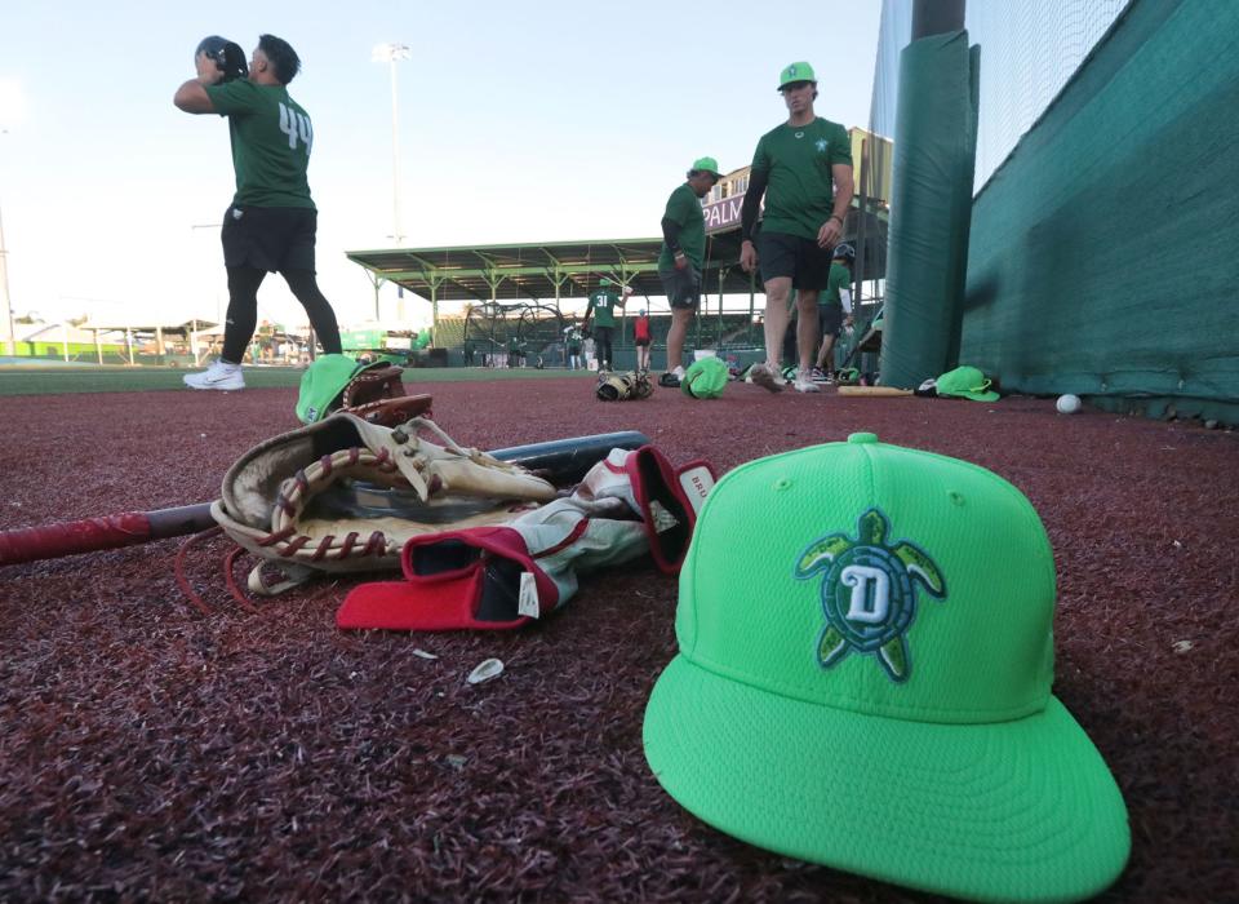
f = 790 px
The baseball bat @ <874, 391> has a width of 6 cm.
From where the picture was taken, the baseball bat @ <874, 391> is about 487 cm away.
